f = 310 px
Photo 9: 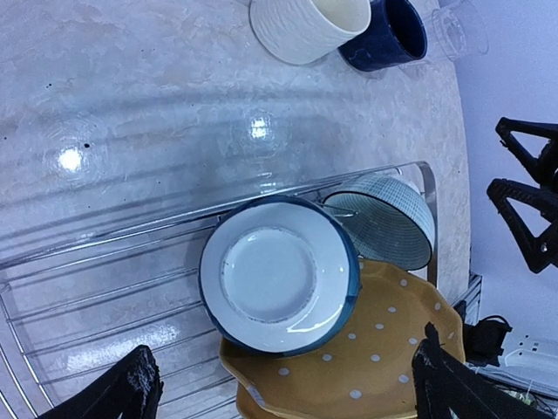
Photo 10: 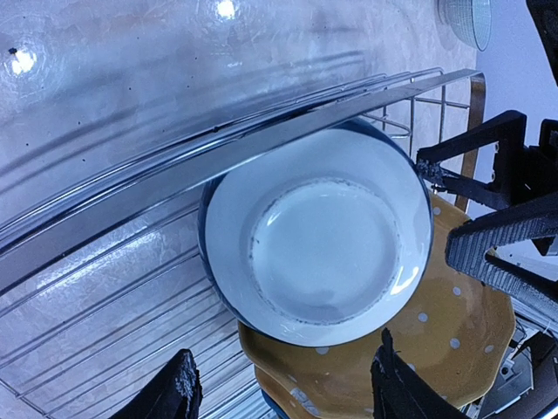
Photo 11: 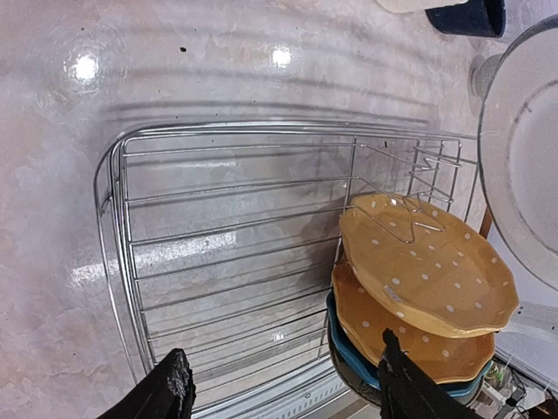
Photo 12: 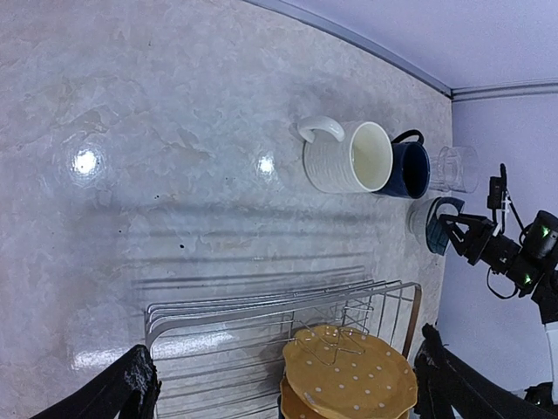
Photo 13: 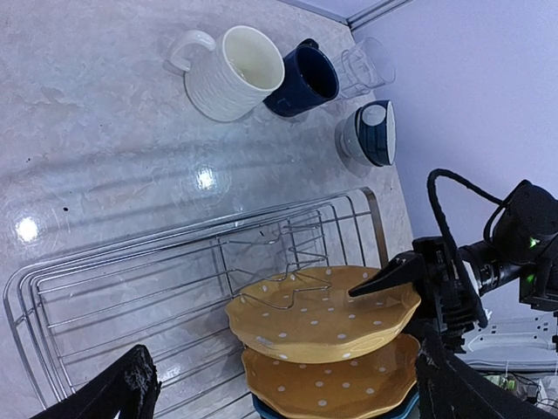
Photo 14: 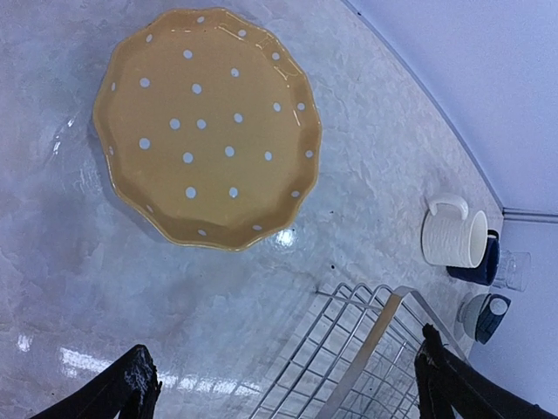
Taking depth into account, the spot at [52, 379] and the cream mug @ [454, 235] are 514 millimetres apart.
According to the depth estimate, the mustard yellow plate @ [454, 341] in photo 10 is 159 millimetres from the camera.
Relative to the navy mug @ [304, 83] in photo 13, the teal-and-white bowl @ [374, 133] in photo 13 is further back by 89 millimetres.
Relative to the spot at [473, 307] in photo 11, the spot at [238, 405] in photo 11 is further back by 134 millimetres.
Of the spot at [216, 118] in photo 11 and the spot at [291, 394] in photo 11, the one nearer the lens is the spot at [216, 118] in photo 11.
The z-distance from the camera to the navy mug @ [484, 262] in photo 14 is 447 millimetres.
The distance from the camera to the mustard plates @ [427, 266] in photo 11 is 257 millimetres.
